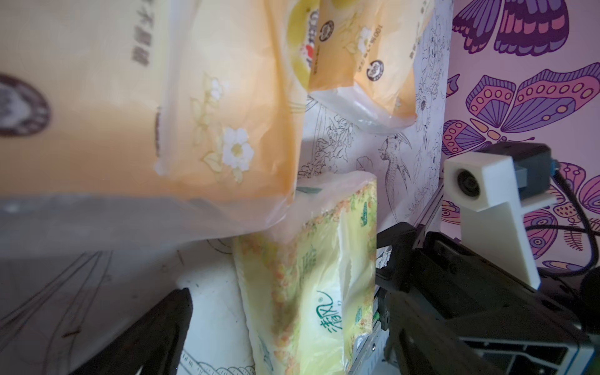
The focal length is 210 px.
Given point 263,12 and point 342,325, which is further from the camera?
point 342,325

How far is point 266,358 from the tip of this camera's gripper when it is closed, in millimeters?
32

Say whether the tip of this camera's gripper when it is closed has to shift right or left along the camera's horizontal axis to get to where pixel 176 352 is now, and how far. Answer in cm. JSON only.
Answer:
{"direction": "left", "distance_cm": 4.6}

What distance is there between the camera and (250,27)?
6.9 cm

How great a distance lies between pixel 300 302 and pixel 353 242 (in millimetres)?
44

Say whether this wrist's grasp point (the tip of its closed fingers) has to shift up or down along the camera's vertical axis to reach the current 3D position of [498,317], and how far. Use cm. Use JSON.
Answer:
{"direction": "down", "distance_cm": 2.6}

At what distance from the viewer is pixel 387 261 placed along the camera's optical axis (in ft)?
0.75

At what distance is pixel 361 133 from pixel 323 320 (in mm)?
153

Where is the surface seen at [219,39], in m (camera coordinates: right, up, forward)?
(-0.021, 0.040, 0.062)

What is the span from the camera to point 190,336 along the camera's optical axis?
0.341 feet

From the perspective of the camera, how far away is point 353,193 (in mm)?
114

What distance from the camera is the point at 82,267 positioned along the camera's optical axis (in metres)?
0.07

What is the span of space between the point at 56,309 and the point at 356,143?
0.660ft

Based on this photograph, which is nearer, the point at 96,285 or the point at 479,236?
the point at 96,285

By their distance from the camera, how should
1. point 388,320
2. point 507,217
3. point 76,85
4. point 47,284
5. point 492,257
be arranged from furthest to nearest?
point 492,257, point 507,217, point 388,320, point 47,284, point 76,85

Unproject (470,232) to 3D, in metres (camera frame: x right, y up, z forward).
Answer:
(0.138, -0.035, 0.161)

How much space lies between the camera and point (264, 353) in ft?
0.34

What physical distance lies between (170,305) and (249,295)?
0.04m

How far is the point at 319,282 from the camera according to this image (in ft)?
0.34

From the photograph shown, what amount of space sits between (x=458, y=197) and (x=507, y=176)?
0.03 m

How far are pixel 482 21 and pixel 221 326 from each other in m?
0.62

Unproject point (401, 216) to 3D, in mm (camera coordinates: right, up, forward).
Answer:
(170, -46, 321)

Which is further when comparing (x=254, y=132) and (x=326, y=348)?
(x=326, y=348)

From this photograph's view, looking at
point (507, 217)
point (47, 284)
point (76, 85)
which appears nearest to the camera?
point (76, 85)

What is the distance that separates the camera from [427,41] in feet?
0.99

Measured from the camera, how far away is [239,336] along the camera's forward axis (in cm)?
12.6

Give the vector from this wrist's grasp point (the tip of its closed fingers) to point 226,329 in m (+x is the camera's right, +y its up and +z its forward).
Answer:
(-0.036, -0.027, 0.024)
